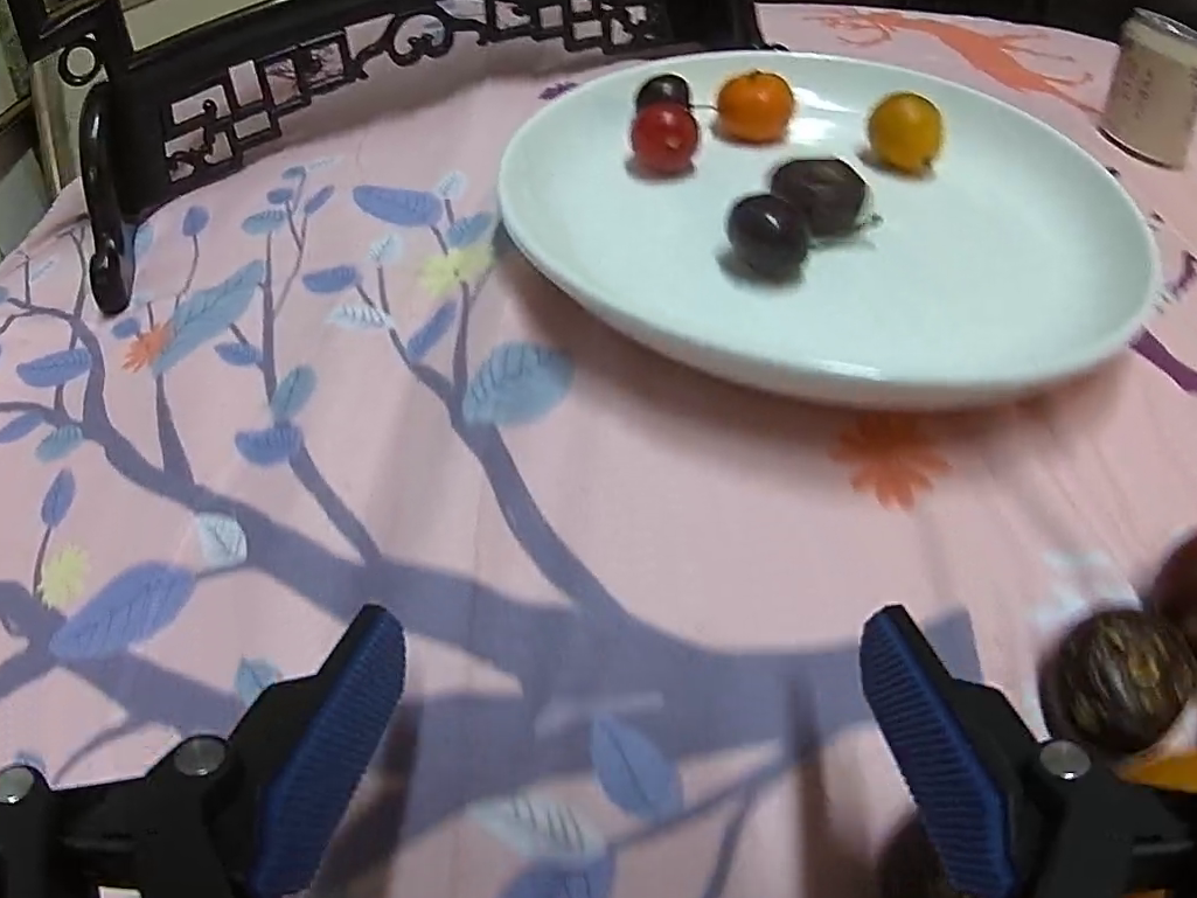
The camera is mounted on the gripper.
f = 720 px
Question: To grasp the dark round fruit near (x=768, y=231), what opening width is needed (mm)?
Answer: 29 millimeters.

